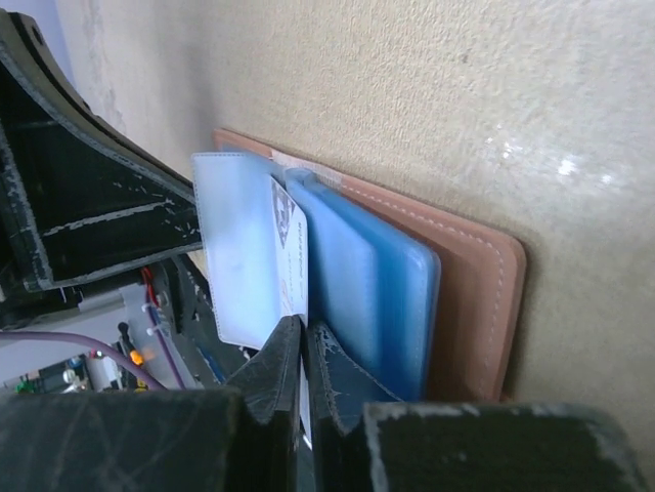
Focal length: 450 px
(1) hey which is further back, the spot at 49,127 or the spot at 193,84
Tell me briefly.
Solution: That's the spot at 193,84.
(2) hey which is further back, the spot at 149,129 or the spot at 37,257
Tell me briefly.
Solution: That's the spot at 149,129.
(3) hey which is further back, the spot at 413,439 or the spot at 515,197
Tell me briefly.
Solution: That's the spot at 515,197.
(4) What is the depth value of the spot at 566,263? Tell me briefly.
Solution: Its depth is about 85 mm.
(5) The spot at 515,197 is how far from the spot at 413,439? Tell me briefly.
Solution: Straight line: 70 mm.
